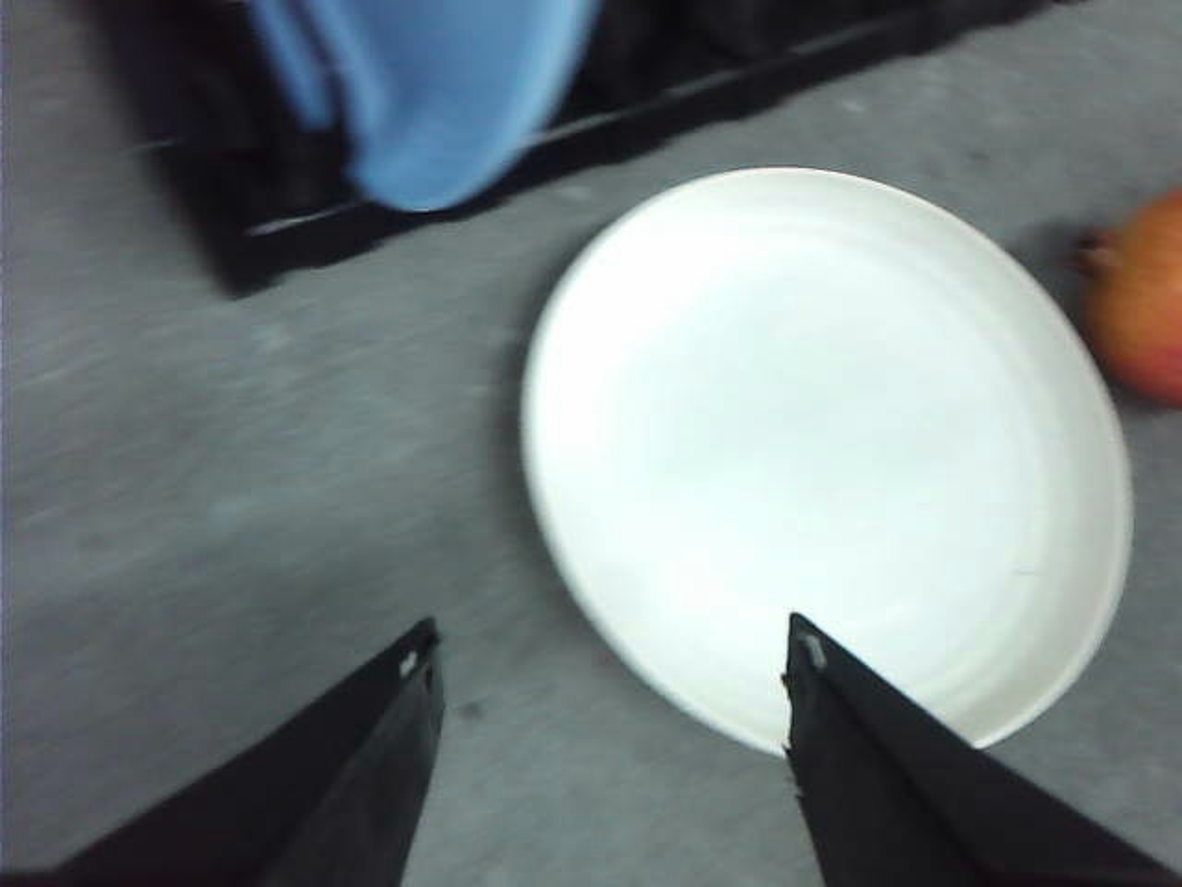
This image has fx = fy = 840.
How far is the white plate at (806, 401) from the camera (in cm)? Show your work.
Actual size ≈ 20.8 cm
Edge pixels: (526, 472), (1122, 445)
Size in the image = sqrt((1122 - 526)^2 + (472 - 445)^2) = 597 px
Distance from the camera = focal length * actual size / size in the image = 840 * 20.8 / 597 = 29.3 cm
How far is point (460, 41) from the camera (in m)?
0.251
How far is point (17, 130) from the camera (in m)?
0.294
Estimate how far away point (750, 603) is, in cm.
27.9
